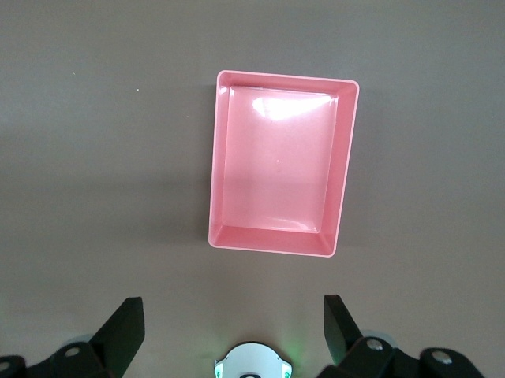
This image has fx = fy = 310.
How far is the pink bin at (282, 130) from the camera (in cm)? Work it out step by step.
Physical span ≈ 32.4 cm
Edge pixels: (274, 251), (288, 75)
Apparent span = √((288 - 274)² + (251 - 75)²) = 177 px
Depth = focal length · physical span / apparent span = 310 · 32.4 / 177 = 56.7 cm
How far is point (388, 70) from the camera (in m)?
0.594
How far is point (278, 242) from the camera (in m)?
0.618
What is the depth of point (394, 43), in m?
0.584
